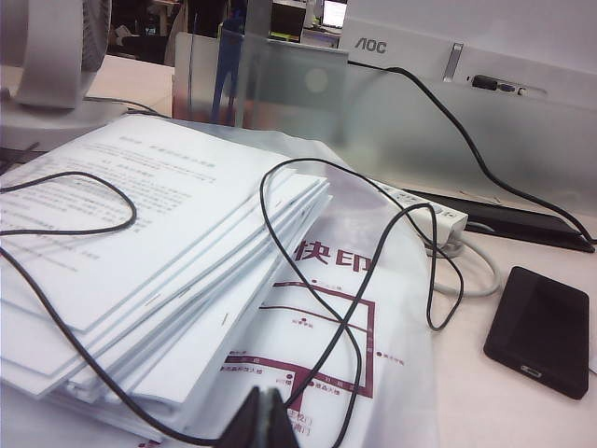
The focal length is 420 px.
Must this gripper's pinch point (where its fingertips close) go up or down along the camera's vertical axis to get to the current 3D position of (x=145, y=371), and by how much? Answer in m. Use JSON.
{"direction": "down", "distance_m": 0.033}

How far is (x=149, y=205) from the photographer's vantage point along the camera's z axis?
323 millimetres

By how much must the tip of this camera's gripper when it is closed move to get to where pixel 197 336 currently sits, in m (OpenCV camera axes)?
(-0.052, 0.024, 0.142)

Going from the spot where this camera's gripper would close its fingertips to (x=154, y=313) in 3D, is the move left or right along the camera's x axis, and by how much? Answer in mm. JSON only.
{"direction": "left", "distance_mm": 73}

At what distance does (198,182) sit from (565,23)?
0.71 m

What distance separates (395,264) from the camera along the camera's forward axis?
406mm

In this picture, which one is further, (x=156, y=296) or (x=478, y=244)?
(x=478, y=244)

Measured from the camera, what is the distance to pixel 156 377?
0.678 ft

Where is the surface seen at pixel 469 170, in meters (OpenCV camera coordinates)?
(0.267, -0.090, 0.695)

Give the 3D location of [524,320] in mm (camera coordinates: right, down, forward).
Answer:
(201, 88, 393)

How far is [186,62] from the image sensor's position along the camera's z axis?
61.9 cm

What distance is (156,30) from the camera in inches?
154.98

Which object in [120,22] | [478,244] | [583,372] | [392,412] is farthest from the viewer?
[120,22]

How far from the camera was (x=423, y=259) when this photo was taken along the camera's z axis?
1.374 ft

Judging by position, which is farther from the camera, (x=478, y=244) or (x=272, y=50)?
(x=272, y=50)

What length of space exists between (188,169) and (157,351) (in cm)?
21.1

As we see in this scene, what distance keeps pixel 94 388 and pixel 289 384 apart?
4.43 inches

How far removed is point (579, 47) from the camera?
0.73 metres

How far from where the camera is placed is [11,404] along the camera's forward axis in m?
0.22

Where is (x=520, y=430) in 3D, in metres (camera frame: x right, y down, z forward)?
(0.150, 0.144, 0.298)

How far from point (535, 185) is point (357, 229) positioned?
16.63 inches

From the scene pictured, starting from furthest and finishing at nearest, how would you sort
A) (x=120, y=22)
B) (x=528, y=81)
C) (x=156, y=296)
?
(x=120, y=22)
(x=528, y=81)
(x=156, y=296)

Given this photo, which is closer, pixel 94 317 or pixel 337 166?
pixel 94 317

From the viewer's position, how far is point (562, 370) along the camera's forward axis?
343 millimetres

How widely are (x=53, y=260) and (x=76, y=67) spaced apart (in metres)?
0.34

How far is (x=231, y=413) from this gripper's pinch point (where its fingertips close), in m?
0.16

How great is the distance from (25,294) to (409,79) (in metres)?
0.56
